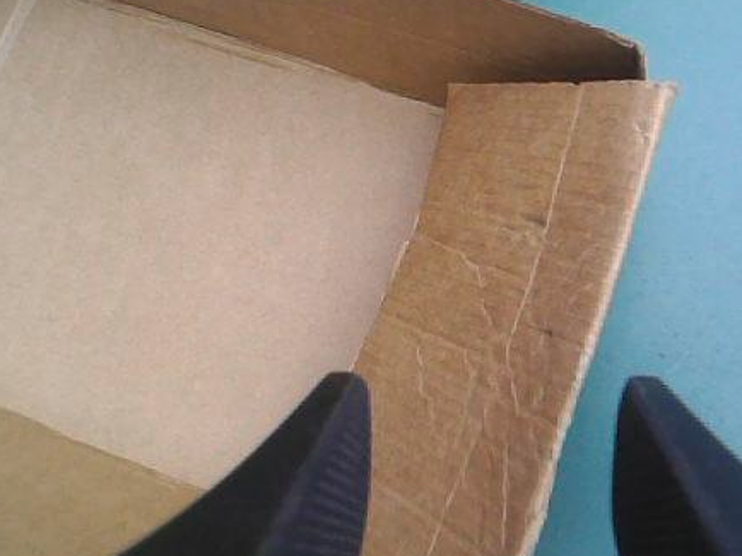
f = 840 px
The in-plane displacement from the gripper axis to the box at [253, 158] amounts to 95 millimetres to the left and 27 millimetres down.
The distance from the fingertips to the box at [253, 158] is 247 millimetres.
